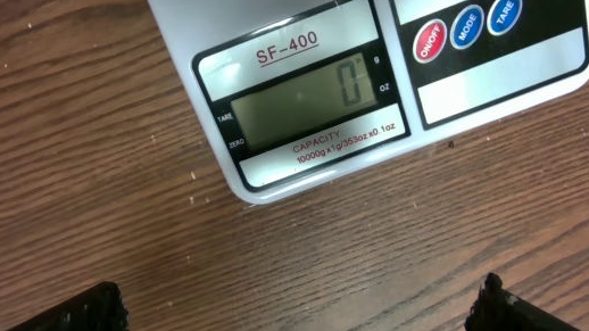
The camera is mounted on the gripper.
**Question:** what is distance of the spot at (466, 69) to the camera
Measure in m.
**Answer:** 0.138 m

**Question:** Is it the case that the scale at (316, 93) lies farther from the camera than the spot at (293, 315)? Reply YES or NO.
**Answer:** NO

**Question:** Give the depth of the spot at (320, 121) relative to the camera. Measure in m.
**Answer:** 0.141 m

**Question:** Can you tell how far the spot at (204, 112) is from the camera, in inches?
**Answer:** 5.5 in

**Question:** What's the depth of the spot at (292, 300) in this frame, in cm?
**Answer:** 17.1 cm

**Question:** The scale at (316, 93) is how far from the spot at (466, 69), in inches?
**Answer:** 2.3 in

